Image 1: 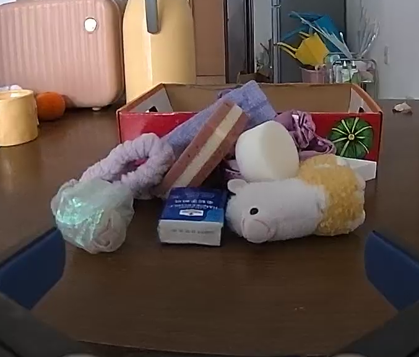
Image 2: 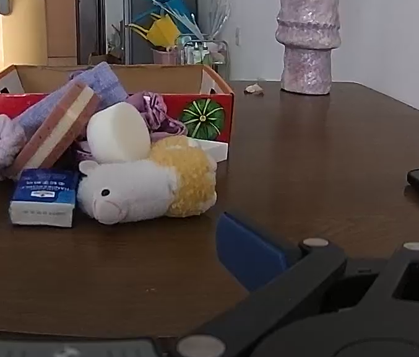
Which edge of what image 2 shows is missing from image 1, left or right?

right

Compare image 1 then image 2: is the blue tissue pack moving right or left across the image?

left

